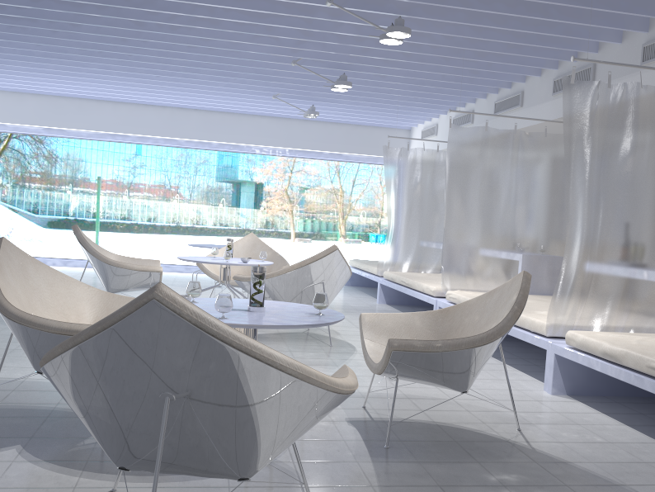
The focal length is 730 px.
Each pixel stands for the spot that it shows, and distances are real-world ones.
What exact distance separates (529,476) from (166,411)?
5.24 ft

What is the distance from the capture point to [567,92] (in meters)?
4.25

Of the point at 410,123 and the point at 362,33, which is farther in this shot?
the point at 410,123

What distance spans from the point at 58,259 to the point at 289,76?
500cm

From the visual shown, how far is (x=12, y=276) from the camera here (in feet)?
10.5

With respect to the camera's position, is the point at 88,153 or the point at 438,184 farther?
the point at 88,153

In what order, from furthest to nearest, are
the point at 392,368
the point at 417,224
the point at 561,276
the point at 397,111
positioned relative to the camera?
the point at 397,111 > the point at 417,224 > the point at 561,276 > the point at 392,368

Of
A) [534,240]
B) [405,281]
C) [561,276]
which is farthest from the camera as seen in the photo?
[405,281]

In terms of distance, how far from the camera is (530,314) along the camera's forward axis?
4.85m

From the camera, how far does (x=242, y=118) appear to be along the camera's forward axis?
11.1m

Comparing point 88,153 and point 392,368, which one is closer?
point 392,368

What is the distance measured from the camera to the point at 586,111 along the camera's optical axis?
13.9 ft

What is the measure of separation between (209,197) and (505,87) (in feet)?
21.3

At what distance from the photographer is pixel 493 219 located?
6516mm

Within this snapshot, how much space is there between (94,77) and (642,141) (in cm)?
681

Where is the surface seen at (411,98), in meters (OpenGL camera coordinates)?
(1.03, 1.80, -8.94)

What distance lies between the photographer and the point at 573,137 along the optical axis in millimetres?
4288

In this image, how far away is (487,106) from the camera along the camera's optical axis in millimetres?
8303

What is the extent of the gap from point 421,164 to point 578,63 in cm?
266

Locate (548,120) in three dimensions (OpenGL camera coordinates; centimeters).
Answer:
(200, 113, -655)

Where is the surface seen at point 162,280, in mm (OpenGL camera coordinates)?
(-2183, -456, -9796)

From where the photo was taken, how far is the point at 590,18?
5.19m

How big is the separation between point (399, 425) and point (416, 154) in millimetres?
5636
